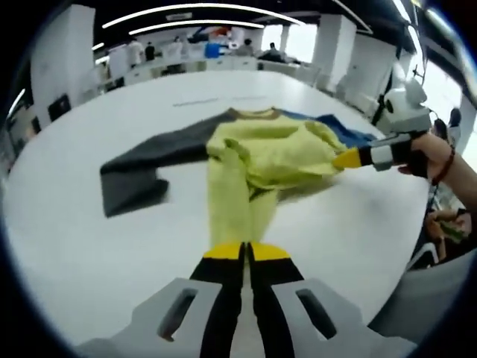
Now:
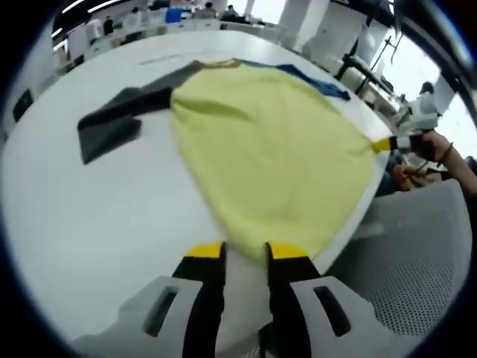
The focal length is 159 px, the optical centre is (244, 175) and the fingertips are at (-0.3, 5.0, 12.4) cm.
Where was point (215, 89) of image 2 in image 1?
[251, 143]
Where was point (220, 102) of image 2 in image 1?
[255, 159]
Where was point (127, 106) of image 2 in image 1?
[155, 157]
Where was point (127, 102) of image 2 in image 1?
[154, 153]
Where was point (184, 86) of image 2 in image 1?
[218, 138]
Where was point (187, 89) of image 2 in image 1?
[221, 142]
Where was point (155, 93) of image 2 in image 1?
[187, 144]
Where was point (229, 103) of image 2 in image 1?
[265, 160]
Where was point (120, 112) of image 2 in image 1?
[147, 163]
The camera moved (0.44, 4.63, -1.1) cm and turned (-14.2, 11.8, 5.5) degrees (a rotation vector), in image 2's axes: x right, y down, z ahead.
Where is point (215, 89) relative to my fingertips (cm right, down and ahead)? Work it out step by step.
Match in image 1: (251, 143)
Lens distortion: too large to triangulate
Estimated depth ≈ 23.2 cm
Right of the camera ≈ -4.7 cm
Down from the camera ≈ -14.1 cm
Offset = (right, down, depth) - fingertips = (-4.7, -14.1, 23.2) - (-0.3, 5.0, 12.4) = (-4.4, -19.1, 10.8) cm
Between the fingers? no
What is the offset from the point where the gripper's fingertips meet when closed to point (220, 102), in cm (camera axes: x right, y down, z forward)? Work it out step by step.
Match in image 1: (255, 159)
Lens distortion: too large to triangulate
Estimated depth ≈ 21.1 cm
Right of the camera ≈ -3.4 cm
Down from the camera ≈ -10.5 cm
Offset = (right, down, depth) - fingertips = (-3.4, -10.5, 21.1) - (-0.3, 5.0, 12.4) = (-3.1, -15.5, 8.7) cm
Between the fingers? no
